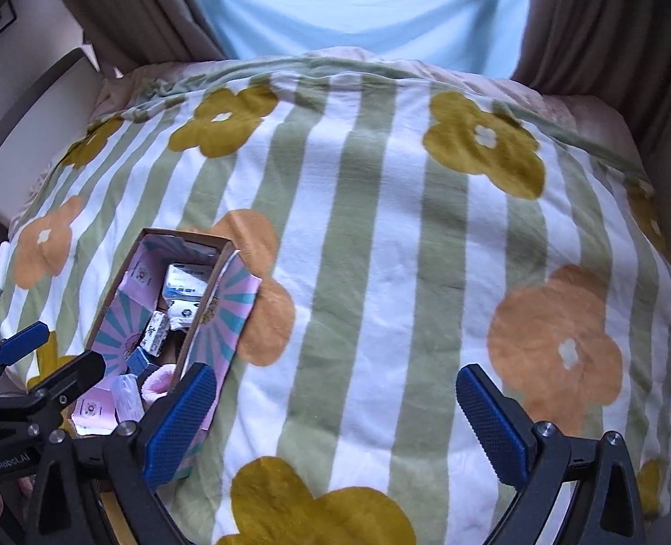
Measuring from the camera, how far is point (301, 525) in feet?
0.747

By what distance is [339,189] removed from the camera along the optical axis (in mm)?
444

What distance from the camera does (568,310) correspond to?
0.326 metres

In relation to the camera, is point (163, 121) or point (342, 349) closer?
point (342, 349)

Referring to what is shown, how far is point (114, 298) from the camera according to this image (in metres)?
0.309

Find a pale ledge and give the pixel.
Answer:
[29,153]

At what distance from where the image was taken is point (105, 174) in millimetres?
526

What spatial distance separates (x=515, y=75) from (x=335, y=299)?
0.781m

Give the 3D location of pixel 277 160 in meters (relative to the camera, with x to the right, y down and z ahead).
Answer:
(-0.102, -0.198, 0.472)

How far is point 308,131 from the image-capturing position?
1.538 feet

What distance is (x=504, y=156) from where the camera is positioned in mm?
418

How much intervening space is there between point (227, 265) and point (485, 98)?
60.4 centimetres

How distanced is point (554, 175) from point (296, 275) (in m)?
0.482

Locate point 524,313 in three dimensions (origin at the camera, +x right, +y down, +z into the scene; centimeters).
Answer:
(27.0, 5.5, 34.4)

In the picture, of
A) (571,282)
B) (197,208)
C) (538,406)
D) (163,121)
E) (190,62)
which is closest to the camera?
(538,406)

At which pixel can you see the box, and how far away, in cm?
(221, 313), 32.4 cm

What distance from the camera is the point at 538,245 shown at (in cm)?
35.3

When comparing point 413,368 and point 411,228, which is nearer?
point 413,368

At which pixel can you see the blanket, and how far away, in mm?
(380, 247), 406 mm

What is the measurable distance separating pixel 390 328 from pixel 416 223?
0.527 feet
